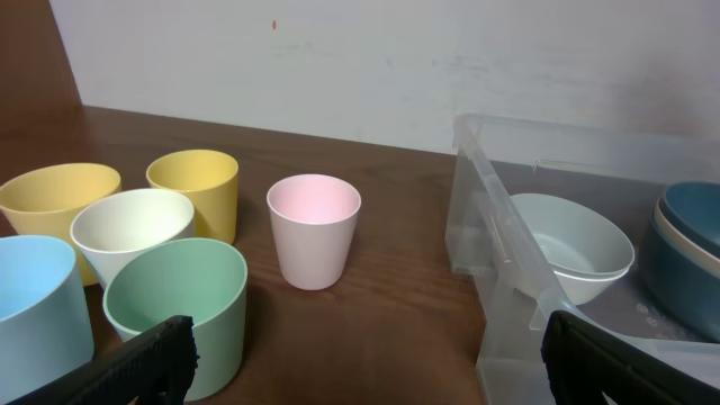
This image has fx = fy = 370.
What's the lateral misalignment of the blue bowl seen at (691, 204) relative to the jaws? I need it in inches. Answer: Right: 11.8 in.
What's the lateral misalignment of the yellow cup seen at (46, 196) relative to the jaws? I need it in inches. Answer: Left: 10.4 in.
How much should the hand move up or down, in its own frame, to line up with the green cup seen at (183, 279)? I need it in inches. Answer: Down: 3.4 in.
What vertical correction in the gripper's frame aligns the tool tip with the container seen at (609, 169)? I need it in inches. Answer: Down: 2.4 in.
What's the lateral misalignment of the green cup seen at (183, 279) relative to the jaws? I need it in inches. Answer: Left: 4.9 in.
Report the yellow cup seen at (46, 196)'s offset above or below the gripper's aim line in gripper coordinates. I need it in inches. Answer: Down: 2.2 in.
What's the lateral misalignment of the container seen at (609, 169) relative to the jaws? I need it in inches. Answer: Right: 10.0 in.
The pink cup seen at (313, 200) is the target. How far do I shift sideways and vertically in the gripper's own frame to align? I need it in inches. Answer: Left: 1.8 in and down: 3.0 in.
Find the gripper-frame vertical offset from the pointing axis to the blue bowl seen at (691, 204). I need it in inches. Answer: Down: 2.9 in.
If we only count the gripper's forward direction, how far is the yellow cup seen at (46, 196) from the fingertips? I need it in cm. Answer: 20.3 cm.
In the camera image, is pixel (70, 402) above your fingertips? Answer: No.
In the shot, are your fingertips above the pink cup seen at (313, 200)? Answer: No.
